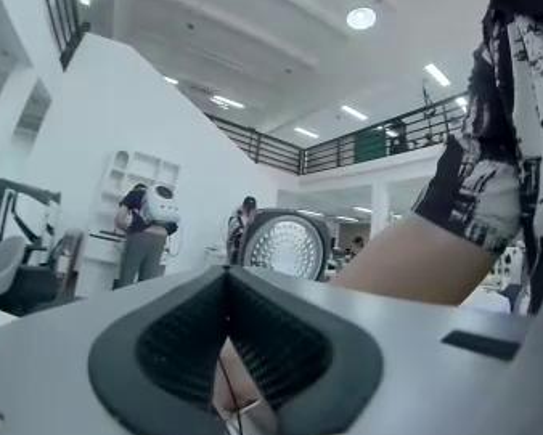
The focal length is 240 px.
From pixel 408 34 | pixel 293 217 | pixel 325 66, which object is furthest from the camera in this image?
pixel 325 66

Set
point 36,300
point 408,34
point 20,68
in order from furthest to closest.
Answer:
point 408,34
point 20,68
point 36,300

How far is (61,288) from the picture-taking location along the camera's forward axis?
2.241 metres

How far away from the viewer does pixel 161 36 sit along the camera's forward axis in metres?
5.246

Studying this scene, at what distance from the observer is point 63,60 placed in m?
2.302

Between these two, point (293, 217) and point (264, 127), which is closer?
point (293, 217)

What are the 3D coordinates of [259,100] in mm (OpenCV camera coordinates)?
(-354, -4489, 8650)

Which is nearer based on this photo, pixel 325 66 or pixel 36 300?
pixel 36 300

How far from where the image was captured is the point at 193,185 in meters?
3.602

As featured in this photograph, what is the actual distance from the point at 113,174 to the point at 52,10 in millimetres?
2397

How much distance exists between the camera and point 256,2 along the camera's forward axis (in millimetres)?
4339

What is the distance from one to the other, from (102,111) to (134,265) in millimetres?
2320

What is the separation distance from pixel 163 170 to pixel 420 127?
16.877 feet

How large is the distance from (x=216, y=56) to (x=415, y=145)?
6040 mm

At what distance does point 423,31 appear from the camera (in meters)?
4.403

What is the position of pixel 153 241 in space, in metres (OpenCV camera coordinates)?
(-1.179, 0.291, 2.339)

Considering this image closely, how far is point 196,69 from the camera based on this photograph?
22.559 ft

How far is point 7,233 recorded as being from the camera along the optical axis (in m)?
1.362

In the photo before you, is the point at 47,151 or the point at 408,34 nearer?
the point at 47,151

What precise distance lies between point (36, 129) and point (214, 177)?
4.477m

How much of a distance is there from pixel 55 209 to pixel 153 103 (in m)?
2.135

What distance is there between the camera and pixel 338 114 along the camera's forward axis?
26.946ft

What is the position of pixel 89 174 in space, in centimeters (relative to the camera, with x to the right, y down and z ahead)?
(-246.1, -47.1, 270.3)
